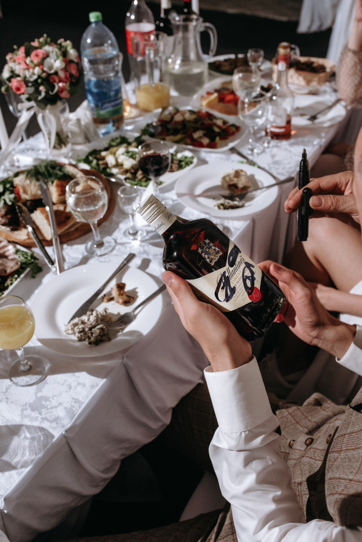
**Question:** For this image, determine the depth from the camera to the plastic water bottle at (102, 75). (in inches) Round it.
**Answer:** 59 inches

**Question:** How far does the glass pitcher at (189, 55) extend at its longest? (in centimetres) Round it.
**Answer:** 25 centimetres

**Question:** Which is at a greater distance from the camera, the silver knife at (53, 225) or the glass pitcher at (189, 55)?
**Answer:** the glass pitcher

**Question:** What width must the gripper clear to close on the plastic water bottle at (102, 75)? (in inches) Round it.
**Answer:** 4 inches

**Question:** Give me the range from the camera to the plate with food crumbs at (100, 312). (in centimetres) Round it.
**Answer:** 98 centimetres

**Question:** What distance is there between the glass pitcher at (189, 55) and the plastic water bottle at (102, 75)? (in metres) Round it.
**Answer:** 0.38 metres

